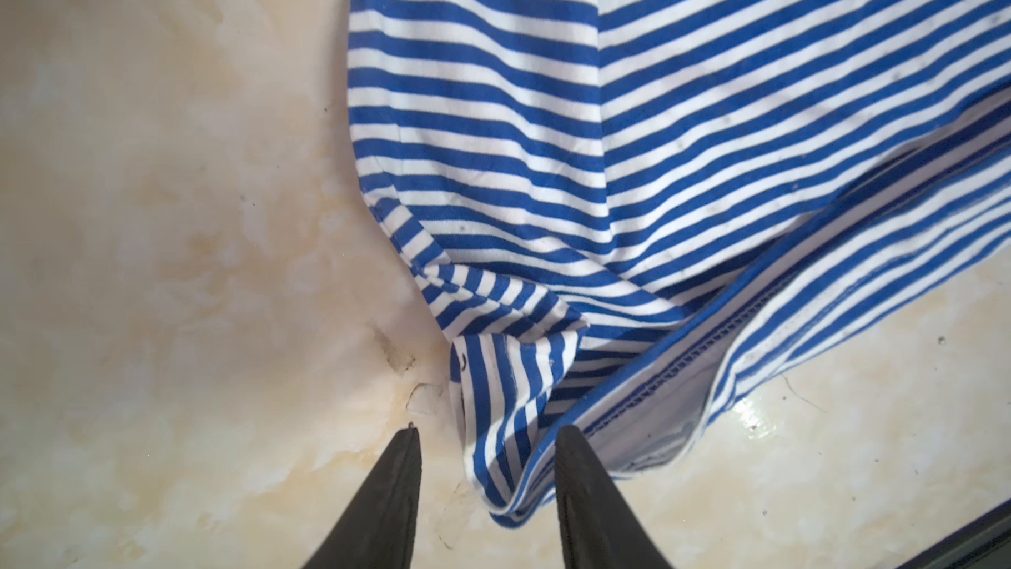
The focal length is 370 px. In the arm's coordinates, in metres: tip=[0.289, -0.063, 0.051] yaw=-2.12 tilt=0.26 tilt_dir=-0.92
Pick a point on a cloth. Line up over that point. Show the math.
Cloth: at (683, 128)
Where the gripper would land: (470, 397)
Offset right in the image ≈ 0.072 m
Offset up in the image ≈ 0.077 m
Image right, in the arm's axes = (cos(yaw), sin(yaw)) = (cos(-2.12), sin(-2.12)) = (-0.522, -0.853)
Image up, in the arm's axes = (-sin(yaw), cos(yaw)) = (0.853, -0.522)
Move = offset right × image right + offset up × image up = 0.072 × (-0.522, -0.853) + 0.077 × (0.853, -0.522) = (0.028, -0.102) m
New position = tip + move = (0.289, -0.063) + (0.028, -0.102) = (0.317, -0.165) m
Length of the move = √(0.028² + (-0.102)²) = 0.106 m
Already lined up (within 0.02 m)? 0.106 ≥ 0.02, so no
